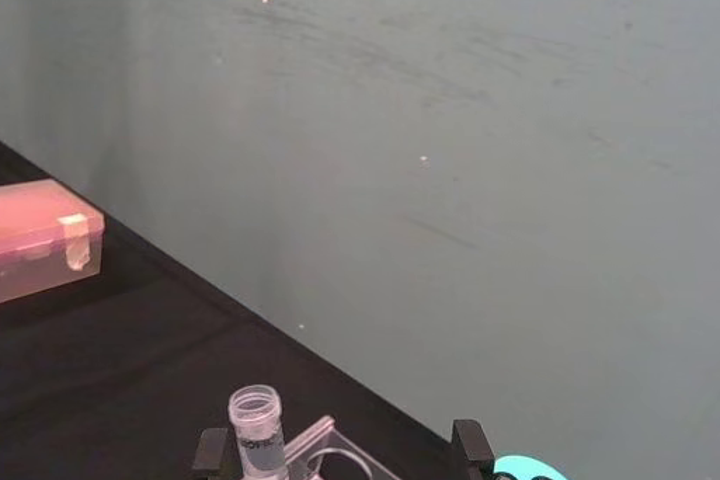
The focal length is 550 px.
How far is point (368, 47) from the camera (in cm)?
71.2
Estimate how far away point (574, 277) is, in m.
0.63
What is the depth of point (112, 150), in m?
1.12
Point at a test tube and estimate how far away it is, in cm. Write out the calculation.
Location: (254, 406)
Edge pixels: (245, 475), (287, 469)
Span in pixels = √((287 − 245)² + (475 − 469)²) = 42 px
Actual span ≈ 1.6 cm
Distance from the camera = focal length × actual span / span in pixels = 550 × 1.6 / 42 = 21.0 cm
